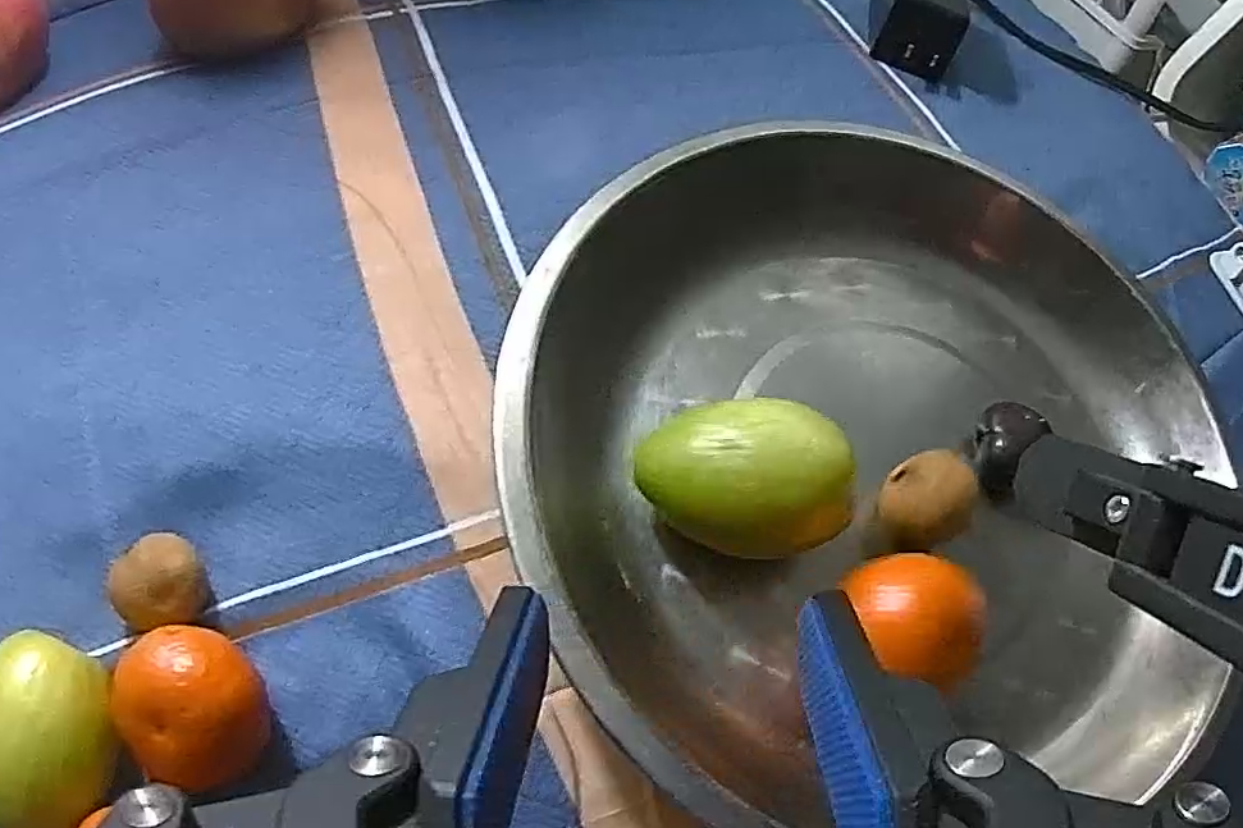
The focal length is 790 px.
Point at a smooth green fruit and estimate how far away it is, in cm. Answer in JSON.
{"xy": [754, 479], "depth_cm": 17.8}
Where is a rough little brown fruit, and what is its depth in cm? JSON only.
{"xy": [156, 582], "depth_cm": 14.8}
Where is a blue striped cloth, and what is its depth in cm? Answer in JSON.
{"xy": [178, 300], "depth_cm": 20.2}
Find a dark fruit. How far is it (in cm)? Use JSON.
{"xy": [1010, 426], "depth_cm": 21.8}
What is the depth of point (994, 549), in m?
0.217
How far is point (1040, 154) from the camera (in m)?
0.330
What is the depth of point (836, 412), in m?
0.232
